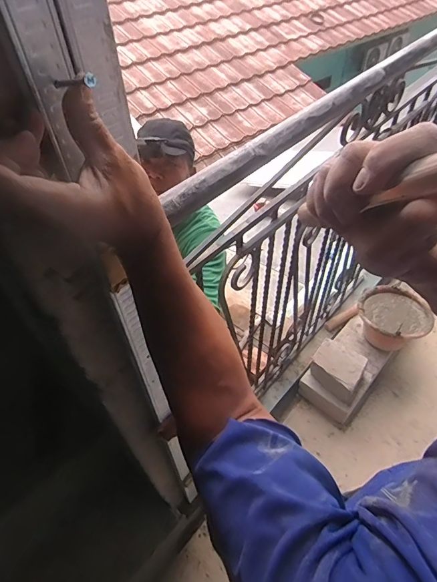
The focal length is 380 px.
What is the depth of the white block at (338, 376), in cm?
137.1
